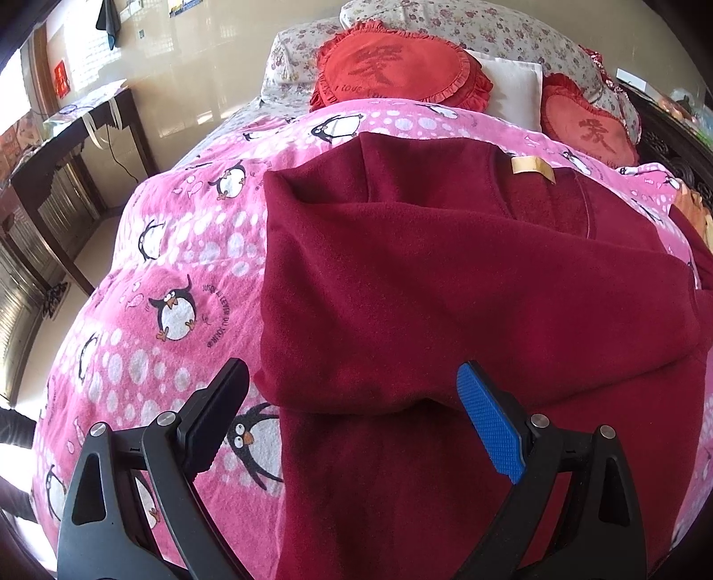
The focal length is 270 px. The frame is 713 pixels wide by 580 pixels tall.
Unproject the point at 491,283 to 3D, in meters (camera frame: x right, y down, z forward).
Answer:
(0.084, -0.005, 0.152)

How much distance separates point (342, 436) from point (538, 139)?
0.387 m

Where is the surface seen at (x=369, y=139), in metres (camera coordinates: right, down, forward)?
(0.011, -0.104, 0.168)

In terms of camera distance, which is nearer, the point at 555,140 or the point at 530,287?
the point at 530,287

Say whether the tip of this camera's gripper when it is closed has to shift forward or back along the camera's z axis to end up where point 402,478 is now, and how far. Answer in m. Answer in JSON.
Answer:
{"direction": "back", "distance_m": 0.020}

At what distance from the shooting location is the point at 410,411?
0.131 meters

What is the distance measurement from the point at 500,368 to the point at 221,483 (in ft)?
0.566

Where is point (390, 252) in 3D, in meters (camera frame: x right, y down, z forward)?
(0.021, -0.022, 0.156)

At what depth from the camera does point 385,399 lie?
0.421ft

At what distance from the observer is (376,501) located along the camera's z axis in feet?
0.341

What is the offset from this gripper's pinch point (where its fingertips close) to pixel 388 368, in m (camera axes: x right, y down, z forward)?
(0.019, 0.004, 0.006)

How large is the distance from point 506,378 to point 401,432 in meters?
0.065

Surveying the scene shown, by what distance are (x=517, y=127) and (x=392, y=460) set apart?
393 millimetres

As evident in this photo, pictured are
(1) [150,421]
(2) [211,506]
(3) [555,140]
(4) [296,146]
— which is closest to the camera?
(2) [211,506]

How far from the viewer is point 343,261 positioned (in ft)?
0.502

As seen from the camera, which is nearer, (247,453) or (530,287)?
(247,453)

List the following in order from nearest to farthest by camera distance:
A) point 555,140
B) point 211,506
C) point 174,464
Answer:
point 174,464
point 211,506
point 555,140

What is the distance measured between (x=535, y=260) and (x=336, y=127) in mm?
212

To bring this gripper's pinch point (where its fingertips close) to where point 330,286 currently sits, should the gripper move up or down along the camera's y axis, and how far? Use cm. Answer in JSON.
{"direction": "up", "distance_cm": 3.8}

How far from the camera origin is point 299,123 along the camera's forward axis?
27.5 centimetres

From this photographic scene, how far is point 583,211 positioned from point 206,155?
1.596 feet

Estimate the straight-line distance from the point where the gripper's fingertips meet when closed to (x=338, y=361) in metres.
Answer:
0.010

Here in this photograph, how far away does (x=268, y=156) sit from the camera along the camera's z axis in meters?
0.241

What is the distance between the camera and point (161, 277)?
190mm

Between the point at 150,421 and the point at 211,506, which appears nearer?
the point at 211,506

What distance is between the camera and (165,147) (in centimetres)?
110.5

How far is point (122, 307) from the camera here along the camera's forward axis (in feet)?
0.553
